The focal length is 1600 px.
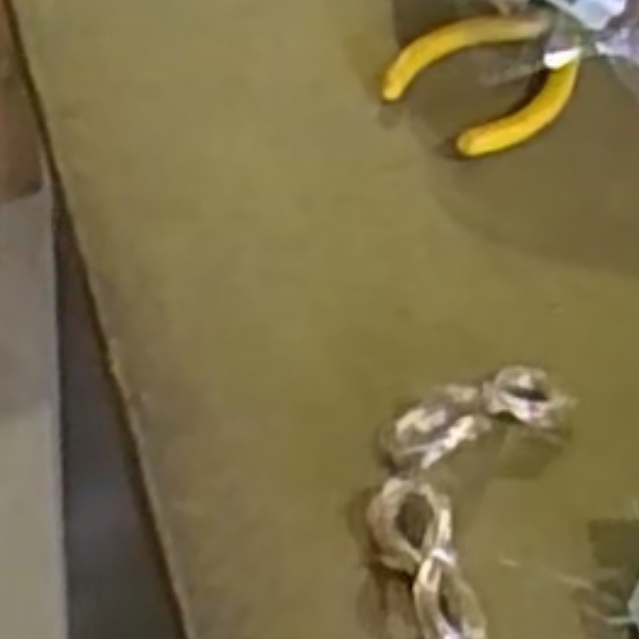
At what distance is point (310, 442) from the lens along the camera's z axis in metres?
0.424

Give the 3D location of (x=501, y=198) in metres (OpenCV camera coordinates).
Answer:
(0.054, -0.036, 0.480)

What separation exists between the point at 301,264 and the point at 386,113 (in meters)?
0.071

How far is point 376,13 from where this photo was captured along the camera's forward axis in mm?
530

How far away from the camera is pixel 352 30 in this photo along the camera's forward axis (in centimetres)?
52.3

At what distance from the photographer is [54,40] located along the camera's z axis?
1.688 feet

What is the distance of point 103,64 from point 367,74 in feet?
0.278

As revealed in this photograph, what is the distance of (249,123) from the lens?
1.615 feet

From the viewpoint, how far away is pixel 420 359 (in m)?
0.442

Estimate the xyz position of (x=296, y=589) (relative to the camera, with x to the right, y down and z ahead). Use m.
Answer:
(-0.006, 0.066, 0.399)

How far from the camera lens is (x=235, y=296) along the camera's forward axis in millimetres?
448

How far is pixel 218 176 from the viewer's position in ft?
1.559

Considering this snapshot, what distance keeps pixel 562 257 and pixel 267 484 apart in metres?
0.118

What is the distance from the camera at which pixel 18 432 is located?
124.4 cm

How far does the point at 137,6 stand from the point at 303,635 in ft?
0.760

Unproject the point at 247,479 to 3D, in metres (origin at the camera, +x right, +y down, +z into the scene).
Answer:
(-0.019, 0.041, 0.416)
